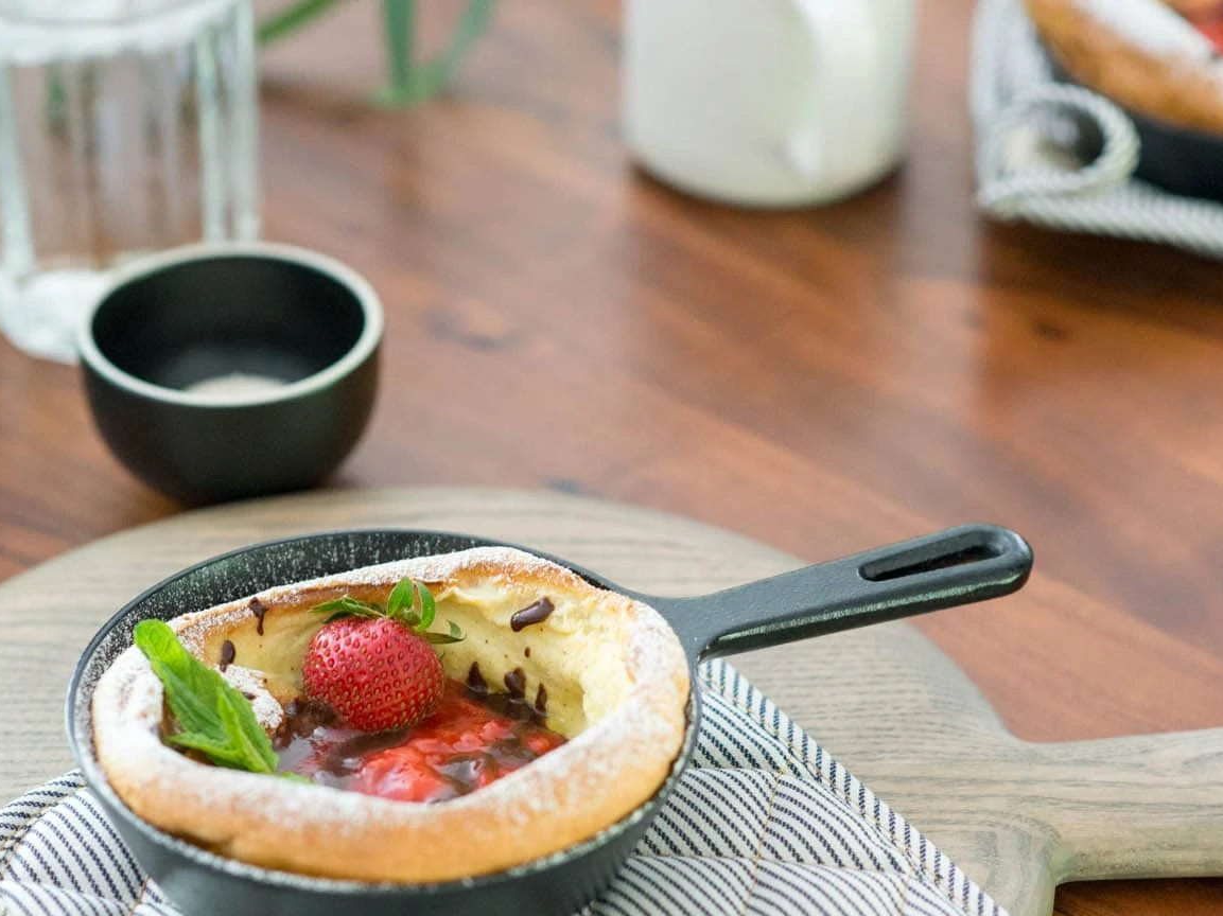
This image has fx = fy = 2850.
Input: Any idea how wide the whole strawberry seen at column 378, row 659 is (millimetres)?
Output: 38 mm.
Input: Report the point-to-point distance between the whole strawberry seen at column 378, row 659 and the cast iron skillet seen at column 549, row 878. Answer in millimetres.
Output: 87 mm.
